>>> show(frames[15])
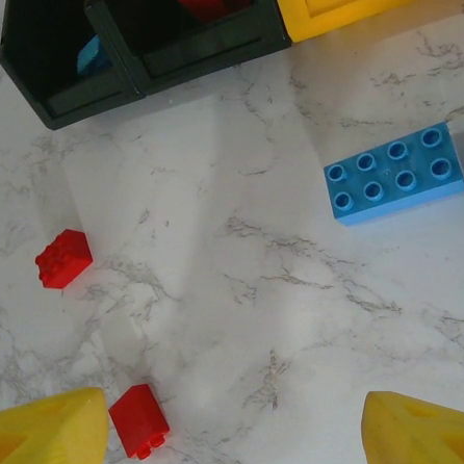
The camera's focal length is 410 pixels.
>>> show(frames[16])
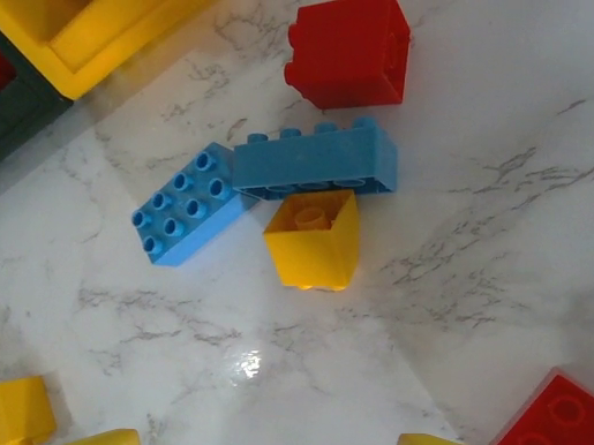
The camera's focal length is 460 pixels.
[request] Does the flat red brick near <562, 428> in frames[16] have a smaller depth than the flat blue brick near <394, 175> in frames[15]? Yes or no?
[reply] Yes.
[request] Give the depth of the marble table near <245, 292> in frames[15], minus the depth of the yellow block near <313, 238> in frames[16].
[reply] 87 mm.
